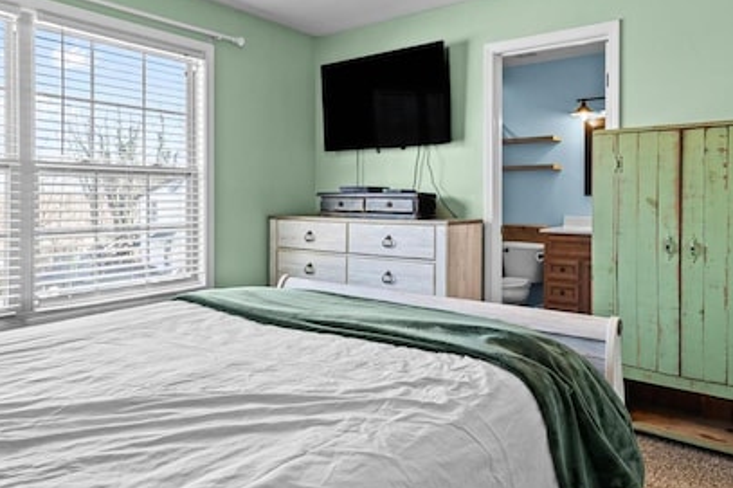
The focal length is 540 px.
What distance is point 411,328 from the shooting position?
5.25 feet

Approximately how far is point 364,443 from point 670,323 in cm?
190

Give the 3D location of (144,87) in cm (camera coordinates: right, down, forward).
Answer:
(-133, -97, 349)

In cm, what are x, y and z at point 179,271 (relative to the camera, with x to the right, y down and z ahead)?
(-118, 16, 375)

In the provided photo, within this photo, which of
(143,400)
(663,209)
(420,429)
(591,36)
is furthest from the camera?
(591,36)

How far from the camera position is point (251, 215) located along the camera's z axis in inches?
160

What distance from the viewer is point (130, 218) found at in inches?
138

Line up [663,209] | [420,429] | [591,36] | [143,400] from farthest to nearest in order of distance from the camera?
1. [591,36]
2. [663,209]
3. [143,400]
4. [420,429]

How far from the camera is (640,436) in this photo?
251 cm

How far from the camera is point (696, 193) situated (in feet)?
7.06

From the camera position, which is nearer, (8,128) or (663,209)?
(663,209)

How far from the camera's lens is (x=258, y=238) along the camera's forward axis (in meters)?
4.12

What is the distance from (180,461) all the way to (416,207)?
2566 millimetres

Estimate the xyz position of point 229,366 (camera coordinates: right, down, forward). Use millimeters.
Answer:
(-322, 294, 1416)

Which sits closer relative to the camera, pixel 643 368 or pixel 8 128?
pixel 643 368

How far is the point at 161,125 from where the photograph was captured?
3.58 m

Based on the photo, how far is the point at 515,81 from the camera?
4866 millimetres

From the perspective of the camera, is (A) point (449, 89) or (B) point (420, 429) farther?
(A) point (449, 89)

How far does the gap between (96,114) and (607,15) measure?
117 inches

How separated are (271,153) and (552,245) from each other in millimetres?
2218

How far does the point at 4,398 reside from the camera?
1.28m

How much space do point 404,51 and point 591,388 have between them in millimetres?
2895

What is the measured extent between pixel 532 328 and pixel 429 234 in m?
1.51
